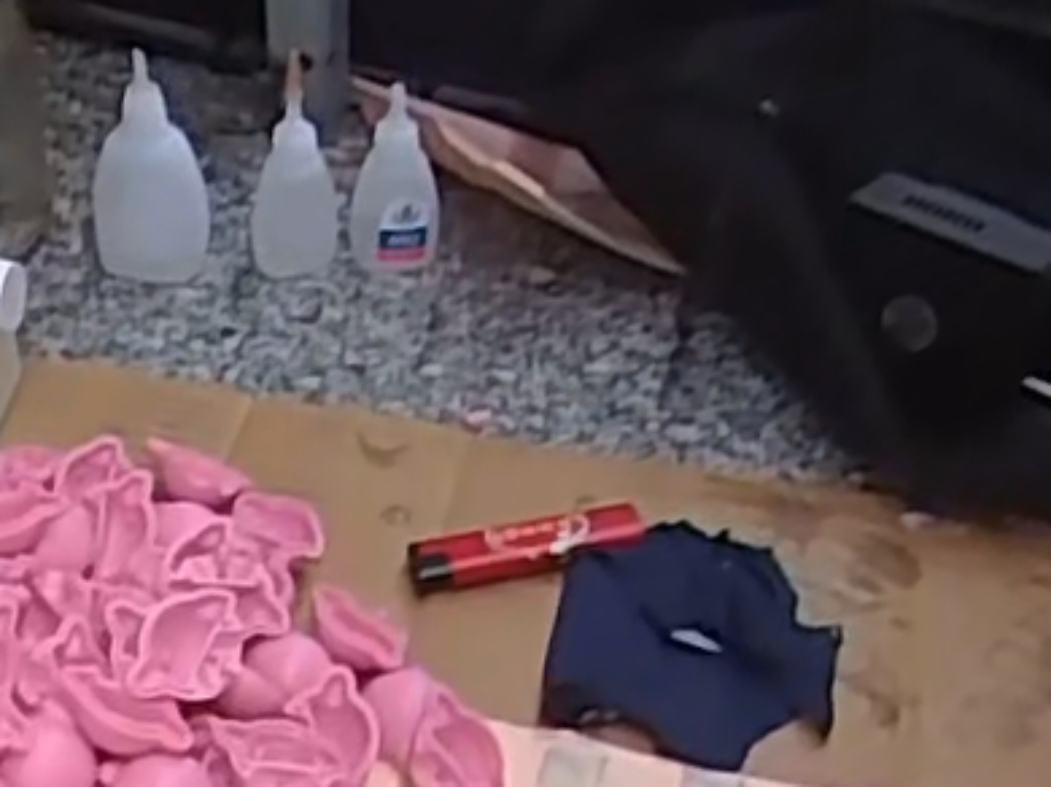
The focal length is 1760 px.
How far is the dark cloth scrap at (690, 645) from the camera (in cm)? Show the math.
Edges: (548, 645), (841, 645)
Actual size ≈ 8.9 cm
Size in pixels = 841 - 548 = 293 px
Depth = focal length * actual size / size in pixels = 1760 * 8.9 / 293 = 53.5 cm
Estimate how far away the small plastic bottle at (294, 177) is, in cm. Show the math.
Edges: (297, 49), (287, 277)
Actual size ≈ 8.9 cm
Size in pixels = sqrt((297 - 287)^2 + (277 - 49)^2) = 228 px
Depth = focal length * actual size / size in pixels = 1760 * 8.9 / 228 = 68.7 cm
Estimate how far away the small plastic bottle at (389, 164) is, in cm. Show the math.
Edges: (395, 83), (395, 271)
Actual size ≈ 7.4 cm
Size in pixels = 271 - 83 = 188 px
Depth = focal length * actual size / size in pixels = 1760 * 7.4 / 188 = 69.3 cm
